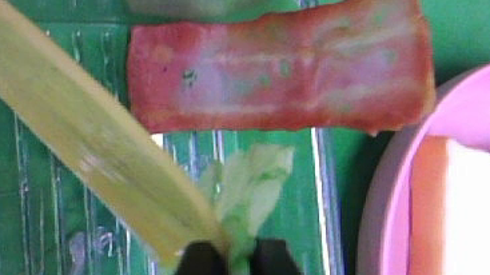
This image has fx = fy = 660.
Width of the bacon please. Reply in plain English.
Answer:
The physical width of the bacon comes out to 4 cm.
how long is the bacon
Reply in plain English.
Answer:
Tip to tip, the bacon measures about 11 cm.
